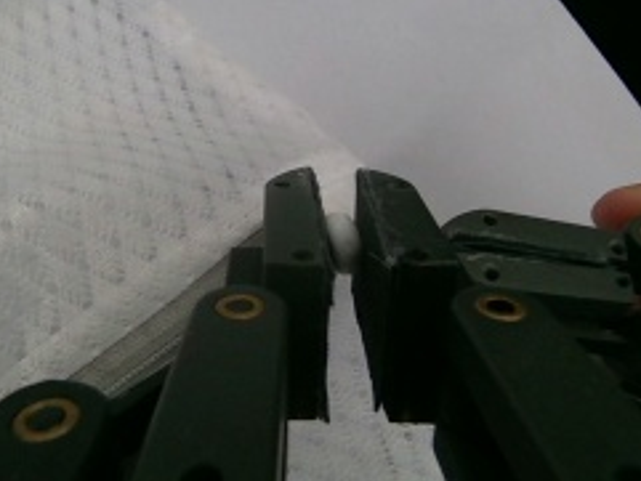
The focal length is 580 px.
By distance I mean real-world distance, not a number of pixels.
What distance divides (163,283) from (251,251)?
20mm

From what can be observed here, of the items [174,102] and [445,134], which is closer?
[174,102]

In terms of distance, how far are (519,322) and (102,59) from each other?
0.408 feet

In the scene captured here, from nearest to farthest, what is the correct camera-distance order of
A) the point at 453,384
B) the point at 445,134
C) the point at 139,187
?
the point at 453,384 < the point at 139,187 < the point at 445,134

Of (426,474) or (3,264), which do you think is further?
(426,474)

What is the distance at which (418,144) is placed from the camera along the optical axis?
8.40 inches

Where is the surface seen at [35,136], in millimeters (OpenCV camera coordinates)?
(-65, -24, 126)

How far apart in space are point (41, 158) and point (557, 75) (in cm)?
25.9

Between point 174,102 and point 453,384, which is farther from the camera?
point 174,102

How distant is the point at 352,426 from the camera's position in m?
0.153

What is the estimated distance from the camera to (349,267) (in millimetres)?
96

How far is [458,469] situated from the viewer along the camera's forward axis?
7.3 centimetres

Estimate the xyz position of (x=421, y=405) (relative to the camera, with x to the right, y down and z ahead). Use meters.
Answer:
(0.014, 0.023, 0.085)

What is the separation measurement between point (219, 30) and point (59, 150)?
0.235ft

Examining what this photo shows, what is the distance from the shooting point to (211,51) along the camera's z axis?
166 mm

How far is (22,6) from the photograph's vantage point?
13.8cm

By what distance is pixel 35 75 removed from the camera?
0.445 feet

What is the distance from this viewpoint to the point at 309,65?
0.635 feet

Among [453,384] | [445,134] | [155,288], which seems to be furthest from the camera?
[445,134]

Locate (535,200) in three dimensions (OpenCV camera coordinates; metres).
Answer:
(0.088, -0.017, 0.245)

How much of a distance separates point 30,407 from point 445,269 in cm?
5.2

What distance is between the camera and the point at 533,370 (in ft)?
0.208

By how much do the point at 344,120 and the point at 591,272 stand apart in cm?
9.5
